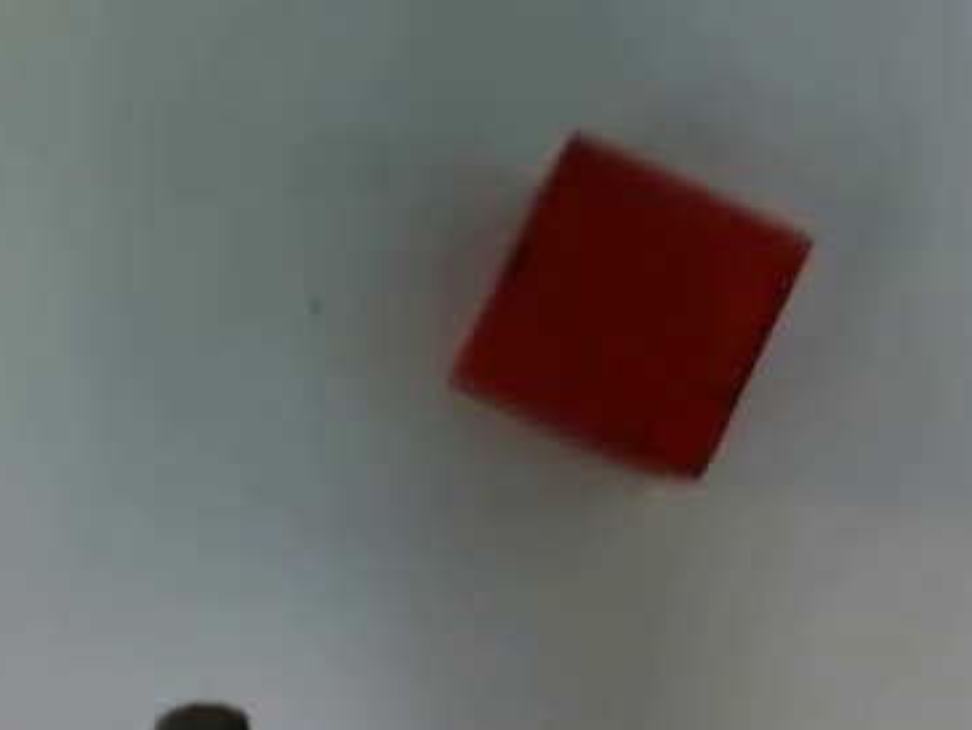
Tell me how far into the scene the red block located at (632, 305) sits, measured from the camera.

About 0.290 metres.

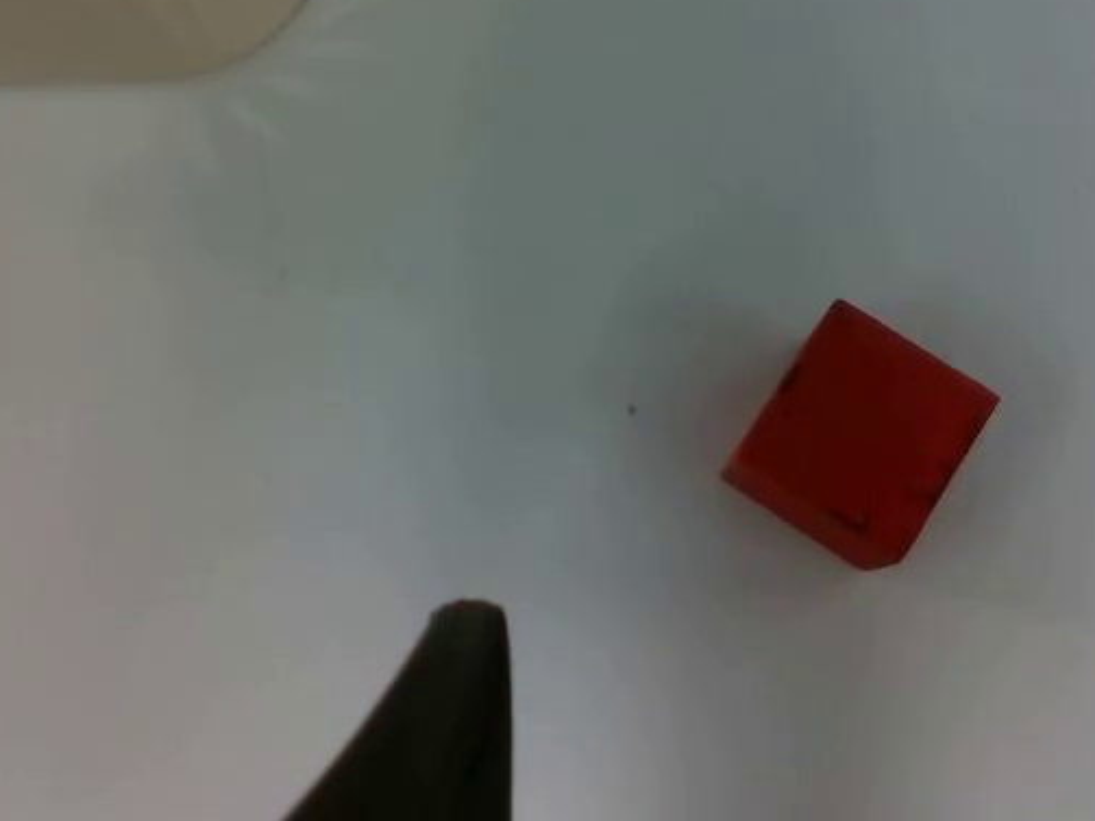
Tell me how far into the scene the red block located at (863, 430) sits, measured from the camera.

About 0.337 metres.

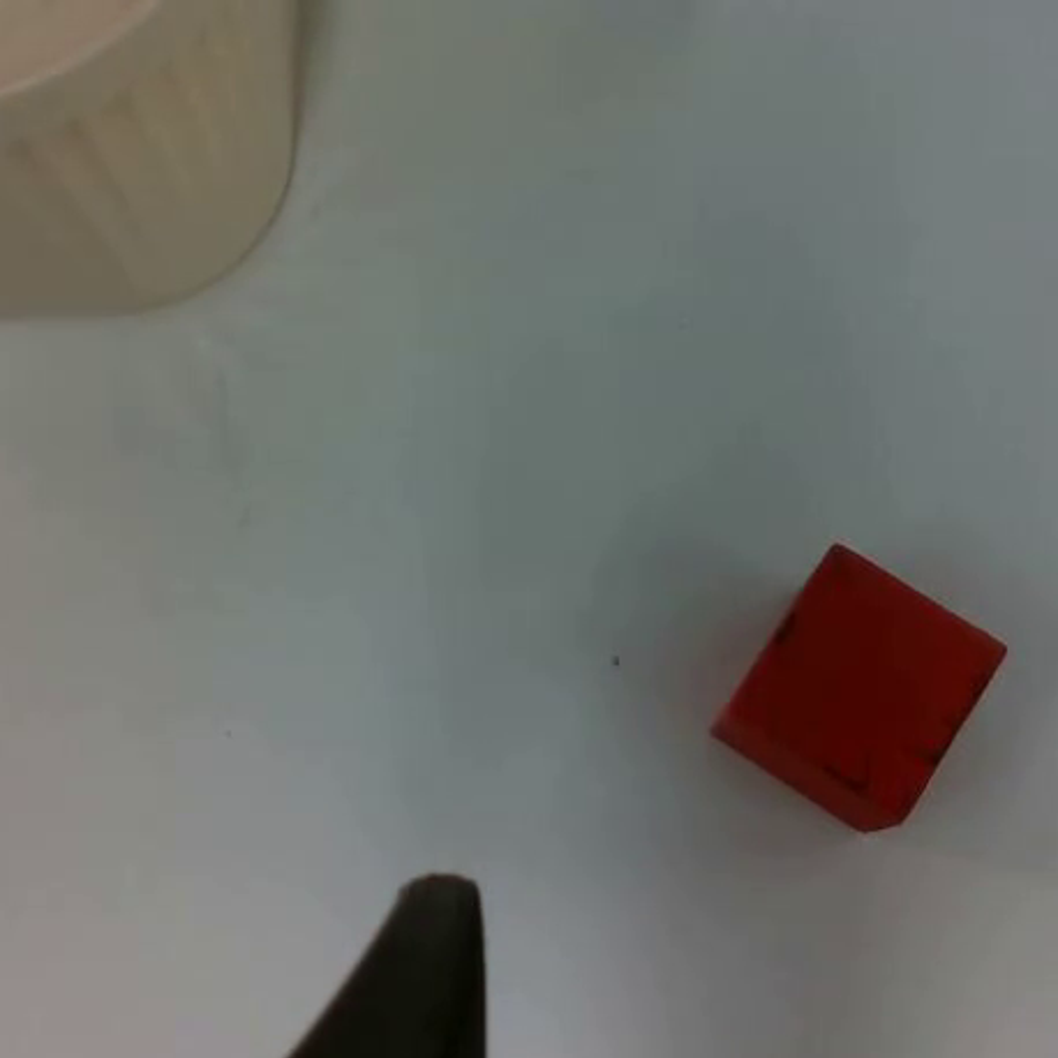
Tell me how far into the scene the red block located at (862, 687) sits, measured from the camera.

About 0.336 metres.

